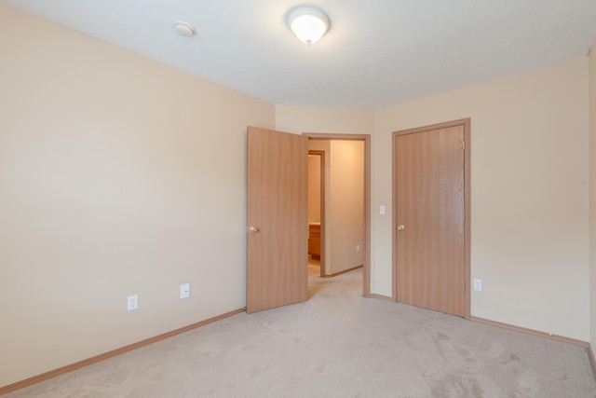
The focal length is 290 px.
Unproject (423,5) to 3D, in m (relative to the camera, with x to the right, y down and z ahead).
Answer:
(0.74, -1.14, 1.70)

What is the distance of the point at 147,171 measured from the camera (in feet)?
7.81

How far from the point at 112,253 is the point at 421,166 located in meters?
3.08

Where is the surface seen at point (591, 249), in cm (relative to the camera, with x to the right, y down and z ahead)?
(226, 39, 222)

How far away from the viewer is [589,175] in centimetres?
231

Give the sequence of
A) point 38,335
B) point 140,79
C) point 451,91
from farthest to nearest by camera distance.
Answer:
point 451,91 > point 140,79 > point 38,335

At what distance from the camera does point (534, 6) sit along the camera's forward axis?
1.71m

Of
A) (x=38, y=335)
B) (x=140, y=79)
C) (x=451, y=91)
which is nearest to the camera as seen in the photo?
(x=38, y=335)

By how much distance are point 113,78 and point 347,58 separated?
1.82m

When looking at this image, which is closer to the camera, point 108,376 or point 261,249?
point 108,376

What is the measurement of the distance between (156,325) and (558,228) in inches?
137

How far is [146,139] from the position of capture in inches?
93.4

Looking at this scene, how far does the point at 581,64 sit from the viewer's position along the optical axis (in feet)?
7.73

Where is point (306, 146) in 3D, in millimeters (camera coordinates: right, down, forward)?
(106, -625, 3469)

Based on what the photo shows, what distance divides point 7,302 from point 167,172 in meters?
1.30

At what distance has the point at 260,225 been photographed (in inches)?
123

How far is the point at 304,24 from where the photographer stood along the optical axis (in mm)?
1786

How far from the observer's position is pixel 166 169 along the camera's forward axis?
2.50 m

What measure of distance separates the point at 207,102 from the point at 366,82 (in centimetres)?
156

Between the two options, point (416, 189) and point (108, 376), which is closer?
point (108, 376)

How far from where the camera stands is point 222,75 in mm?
2682

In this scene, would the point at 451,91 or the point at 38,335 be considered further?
the point at 451,91

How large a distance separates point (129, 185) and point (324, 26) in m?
1.84
